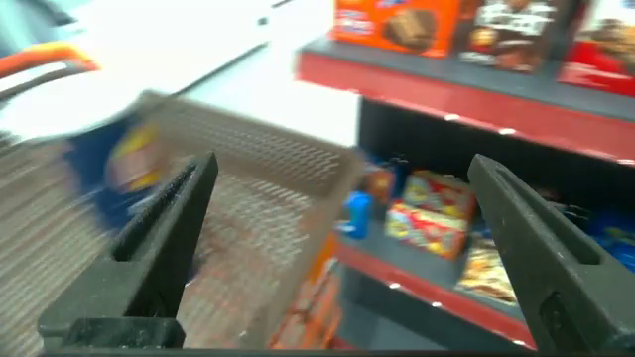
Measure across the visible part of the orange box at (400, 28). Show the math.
True size ≈ 15.7 cm
Edge pixels: (333, 28), (453, 28)
Apparent size = 453 - 333 = 120 px
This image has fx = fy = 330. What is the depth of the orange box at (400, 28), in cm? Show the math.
Distance from the camera = focal length · true size / apparent size = 330 · 15.7 / 120 = 43.2 cm
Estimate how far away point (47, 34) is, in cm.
117.2
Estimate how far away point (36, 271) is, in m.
0.36
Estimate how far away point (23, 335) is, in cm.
31.5
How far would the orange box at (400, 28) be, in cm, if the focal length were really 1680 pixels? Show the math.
Distance from the camera = focal length · true size / apparent size = 1680 · 15.7 / 120 = 219.8 cm
